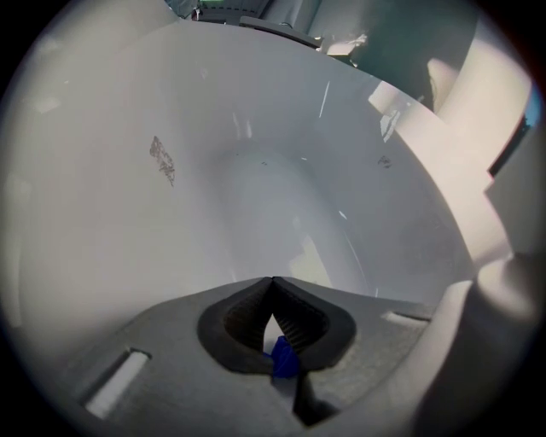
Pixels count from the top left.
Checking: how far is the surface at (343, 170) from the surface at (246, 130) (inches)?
15.0 in
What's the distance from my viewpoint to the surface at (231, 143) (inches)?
17.3 in
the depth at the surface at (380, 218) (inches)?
11.9 in
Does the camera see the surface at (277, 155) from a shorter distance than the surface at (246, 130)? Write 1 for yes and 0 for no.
0
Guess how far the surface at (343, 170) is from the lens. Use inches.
15.8 in
